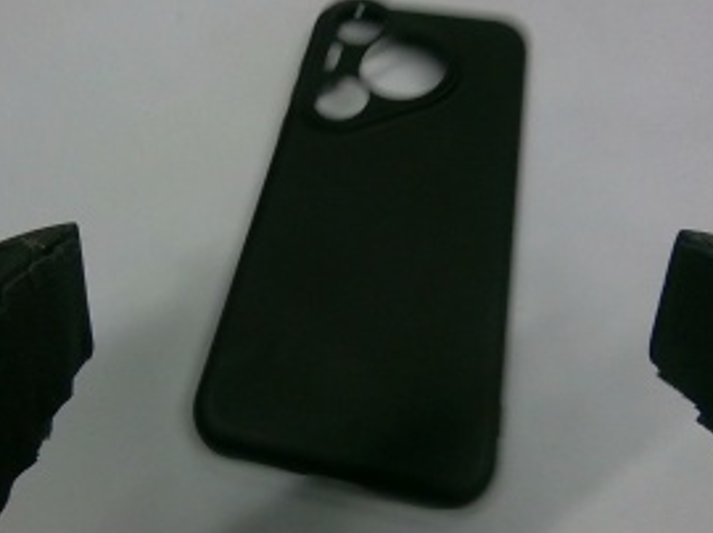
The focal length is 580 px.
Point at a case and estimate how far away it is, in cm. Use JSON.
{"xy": [378, 254], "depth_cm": 16.3}
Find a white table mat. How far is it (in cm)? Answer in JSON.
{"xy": [682, 69], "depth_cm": 20.2}
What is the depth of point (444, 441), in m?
0.140
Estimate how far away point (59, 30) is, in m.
0.230
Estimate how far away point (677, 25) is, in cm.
21.3
